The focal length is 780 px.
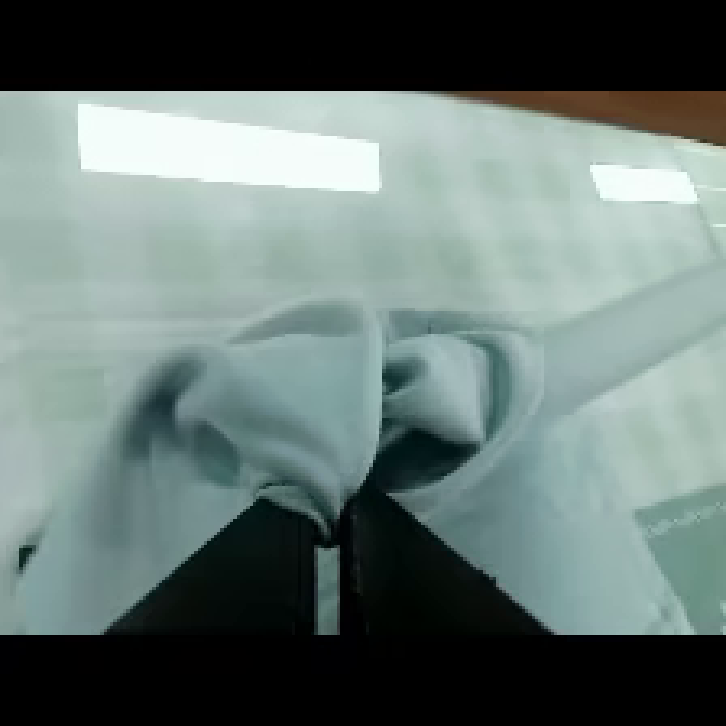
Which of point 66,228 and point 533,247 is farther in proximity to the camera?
point 533,247

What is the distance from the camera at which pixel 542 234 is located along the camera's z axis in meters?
0.65

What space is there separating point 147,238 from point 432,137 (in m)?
0.28

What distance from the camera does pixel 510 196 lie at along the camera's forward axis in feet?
2.13

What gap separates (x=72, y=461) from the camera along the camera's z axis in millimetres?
374

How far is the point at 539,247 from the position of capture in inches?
25.33

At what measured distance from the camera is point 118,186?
0.45m

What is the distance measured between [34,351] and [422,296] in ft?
0.89

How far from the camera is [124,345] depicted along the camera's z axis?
41.2cm

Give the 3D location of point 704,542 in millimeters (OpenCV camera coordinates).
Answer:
(295, 135, 626)

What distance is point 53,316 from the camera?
15.65 inches

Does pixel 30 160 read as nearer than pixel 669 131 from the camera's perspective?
Yes

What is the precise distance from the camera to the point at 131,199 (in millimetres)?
451

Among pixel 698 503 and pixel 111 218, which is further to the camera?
pixel 698 503

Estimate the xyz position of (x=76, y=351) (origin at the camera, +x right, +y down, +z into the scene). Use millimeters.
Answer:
(-133, -12, 396)

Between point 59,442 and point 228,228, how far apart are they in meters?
0.17

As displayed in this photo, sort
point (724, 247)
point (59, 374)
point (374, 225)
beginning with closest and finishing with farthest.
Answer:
point (59, 374), point (374, 225), point (724, 247)

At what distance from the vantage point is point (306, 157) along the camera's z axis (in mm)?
540

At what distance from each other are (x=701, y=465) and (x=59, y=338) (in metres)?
0.53

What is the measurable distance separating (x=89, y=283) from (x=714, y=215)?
2.260ft

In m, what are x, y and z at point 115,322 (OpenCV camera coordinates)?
(-0.119, -0.028, 0.414)

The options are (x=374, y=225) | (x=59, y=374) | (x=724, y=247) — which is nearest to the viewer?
(x=59, y=374)

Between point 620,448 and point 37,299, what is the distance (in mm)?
442
